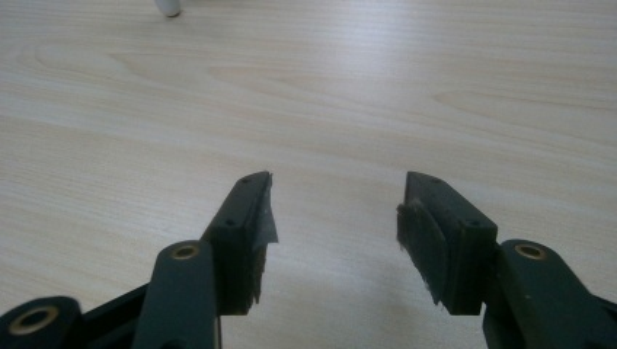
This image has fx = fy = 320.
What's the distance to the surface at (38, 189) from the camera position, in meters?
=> 0.175 m
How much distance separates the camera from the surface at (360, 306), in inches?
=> 5.0 in
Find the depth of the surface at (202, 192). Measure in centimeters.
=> 16.3 cm
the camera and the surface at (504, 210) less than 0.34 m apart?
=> yes
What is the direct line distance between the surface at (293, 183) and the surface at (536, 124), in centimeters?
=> 13.0 cm
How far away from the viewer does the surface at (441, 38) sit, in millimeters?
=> 207 mm
